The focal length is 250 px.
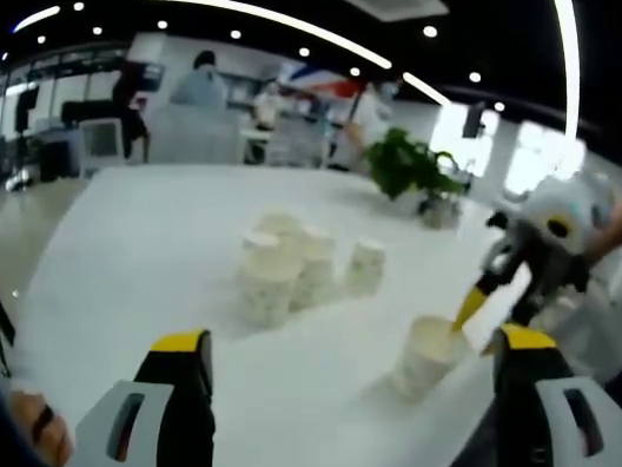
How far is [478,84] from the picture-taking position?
3316 mm

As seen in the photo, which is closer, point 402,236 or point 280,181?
point 402,236

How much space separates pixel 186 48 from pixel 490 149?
20.728ft

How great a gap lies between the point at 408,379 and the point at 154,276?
375 mm

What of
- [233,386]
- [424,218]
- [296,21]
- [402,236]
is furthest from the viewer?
[296,21]

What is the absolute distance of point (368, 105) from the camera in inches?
57.49

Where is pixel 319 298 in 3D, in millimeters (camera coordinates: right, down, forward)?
(12, 100, 376)

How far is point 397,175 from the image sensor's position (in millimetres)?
793

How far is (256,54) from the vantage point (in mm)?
4030

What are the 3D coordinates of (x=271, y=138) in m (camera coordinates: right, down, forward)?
(-0.471, -1.067, 2.698)

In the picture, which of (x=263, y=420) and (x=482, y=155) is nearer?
(x=263, y=420)

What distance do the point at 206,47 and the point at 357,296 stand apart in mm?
5186

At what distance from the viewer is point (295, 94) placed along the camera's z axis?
4.77 meters

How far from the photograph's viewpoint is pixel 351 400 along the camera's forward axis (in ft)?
0.73

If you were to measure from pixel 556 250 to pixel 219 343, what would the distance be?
14.75 inches

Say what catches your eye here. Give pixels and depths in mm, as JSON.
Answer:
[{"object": "bench", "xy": [156, 254], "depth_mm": 387}]

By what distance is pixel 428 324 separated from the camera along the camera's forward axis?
22.1cm

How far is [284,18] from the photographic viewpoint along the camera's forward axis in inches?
101.96
